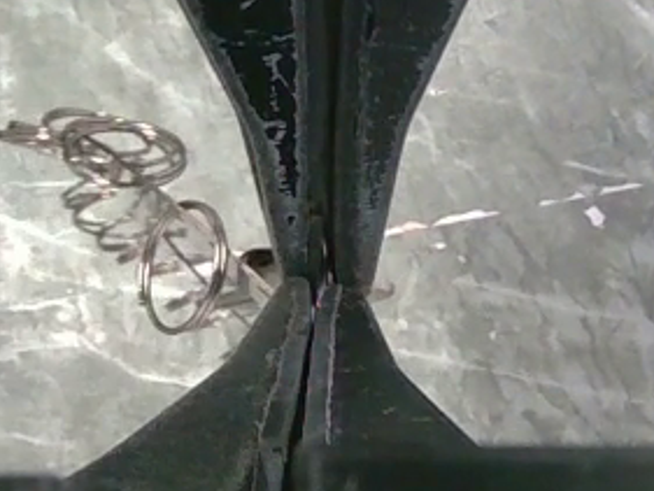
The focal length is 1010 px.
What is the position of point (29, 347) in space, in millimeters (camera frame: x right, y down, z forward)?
(-98, 33, 340)

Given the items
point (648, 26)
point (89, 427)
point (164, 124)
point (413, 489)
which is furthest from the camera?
point (648, 26)

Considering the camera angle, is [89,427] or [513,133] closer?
[89,427]

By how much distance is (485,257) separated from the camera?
1.196 ft

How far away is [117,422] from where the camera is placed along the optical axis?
1.111 ft

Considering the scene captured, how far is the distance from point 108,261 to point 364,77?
24.9 centimetres

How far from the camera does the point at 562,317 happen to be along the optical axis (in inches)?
14.31

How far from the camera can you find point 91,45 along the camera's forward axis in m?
0.36

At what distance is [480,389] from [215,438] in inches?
10.82

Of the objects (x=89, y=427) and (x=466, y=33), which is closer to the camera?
(x=89, y=427)

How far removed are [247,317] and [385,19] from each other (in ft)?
0.82

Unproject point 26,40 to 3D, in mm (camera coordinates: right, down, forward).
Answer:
(-108, -74, 363)

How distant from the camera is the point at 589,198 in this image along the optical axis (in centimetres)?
37.4

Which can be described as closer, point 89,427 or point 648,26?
point 89,427

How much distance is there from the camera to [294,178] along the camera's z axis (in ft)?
0.42

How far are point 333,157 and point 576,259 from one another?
258 millimetres

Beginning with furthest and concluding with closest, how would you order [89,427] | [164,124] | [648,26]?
[648,26], [164,124], [89,427]

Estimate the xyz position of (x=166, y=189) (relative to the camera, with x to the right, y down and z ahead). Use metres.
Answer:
(-0.056, -0.020, 0.357)

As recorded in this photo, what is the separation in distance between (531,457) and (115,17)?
35.6 centimetres

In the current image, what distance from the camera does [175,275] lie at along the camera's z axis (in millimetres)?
351

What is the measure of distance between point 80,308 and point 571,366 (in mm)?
172

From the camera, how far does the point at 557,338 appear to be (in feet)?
1.19

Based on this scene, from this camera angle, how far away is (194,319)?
34.8 cm
